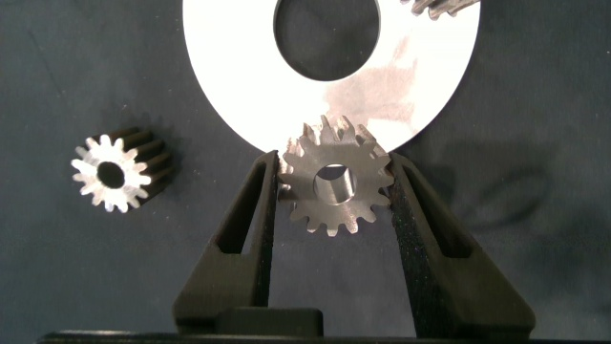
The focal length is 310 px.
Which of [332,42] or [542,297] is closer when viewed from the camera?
[332,42]

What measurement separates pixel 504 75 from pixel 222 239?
0.15 meters

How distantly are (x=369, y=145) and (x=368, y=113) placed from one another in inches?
2.24

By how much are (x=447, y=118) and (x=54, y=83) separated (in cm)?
21.2

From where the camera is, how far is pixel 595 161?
0.531ft

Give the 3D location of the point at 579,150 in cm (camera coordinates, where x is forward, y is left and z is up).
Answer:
(16.1, -14.3, 1.1)

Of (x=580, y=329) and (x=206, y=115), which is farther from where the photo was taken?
(x=580, y=329)

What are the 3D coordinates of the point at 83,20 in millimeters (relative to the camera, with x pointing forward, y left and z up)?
(157, 114, 77)

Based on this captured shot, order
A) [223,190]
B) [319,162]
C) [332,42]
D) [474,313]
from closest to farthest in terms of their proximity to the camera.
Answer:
[474,313]
[319,162]
[332,42]
[223,190]

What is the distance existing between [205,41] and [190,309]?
0.13 meters

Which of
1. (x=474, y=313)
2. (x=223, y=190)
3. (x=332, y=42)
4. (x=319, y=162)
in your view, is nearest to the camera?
(x=474, y=313)

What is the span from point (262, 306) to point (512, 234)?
0.543 feet

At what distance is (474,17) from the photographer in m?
0.14

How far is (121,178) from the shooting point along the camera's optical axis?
160mm

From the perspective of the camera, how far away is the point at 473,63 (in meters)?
0.15

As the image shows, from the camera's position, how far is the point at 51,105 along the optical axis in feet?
0.56

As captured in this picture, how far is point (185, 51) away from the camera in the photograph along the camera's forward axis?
0.16 metres

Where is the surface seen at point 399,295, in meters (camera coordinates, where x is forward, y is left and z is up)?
(0.195, -0.060, -0.078)

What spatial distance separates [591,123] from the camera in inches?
6.16

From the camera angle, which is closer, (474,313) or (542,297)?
(474,313)

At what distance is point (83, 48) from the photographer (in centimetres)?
16.1

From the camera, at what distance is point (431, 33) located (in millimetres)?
144

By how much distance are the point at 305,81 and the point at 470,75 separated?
0.269ft
